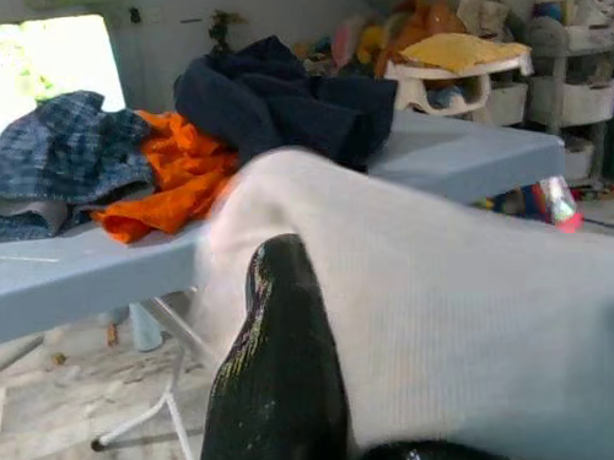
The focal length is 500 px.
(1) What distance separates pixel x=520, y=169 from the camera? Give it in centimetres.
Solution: About 55.5 cm
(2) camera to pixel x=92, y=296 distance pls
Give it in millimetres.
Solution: About 383 mm
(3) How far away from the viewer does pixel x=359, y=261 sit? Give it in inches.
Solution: About 2.7 in
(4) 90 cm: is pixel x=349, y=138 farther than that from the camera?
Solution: No
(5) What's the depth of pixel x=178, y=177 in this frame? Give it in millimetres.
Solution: About 490 mm
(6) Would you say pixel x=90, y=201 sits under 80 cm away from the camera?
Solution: Yes
